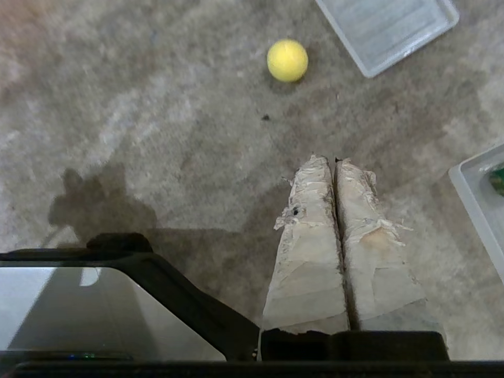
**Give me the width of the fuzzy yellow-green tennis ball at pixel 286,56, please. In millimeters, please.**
64 millimeters

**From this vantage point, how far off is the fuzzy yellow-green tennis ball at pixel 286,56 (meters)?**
0.527 meters

